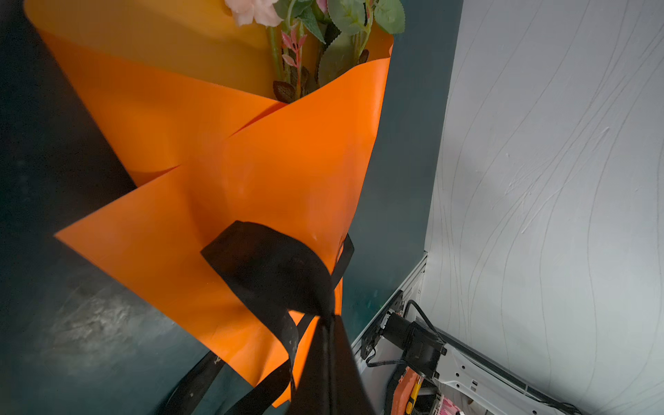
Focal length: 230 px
> Relative to the camera, is the point at (305, 383) farther off than the point at (531, 238)? True or false?
false
> Tell which is farther away: the point at (405, 40) or the point at (595, 392).
the point at (595, 392)
> depth check: the point at (512, 316) vs the point at (418, 135), which is farther
the point at (512, 316)
> How far does the point at (196, 47) lie from the point of view of this shot? Roughly is fine.
about 16 cm
> Can you estimate how far the point at (196, 47) is from the point at (531, 238)? Roughly is fine.
about 77 cm
> What distance is there between the point at (305, 383) and the point at (418, 135)? Roughly is fine.
about 51 cm
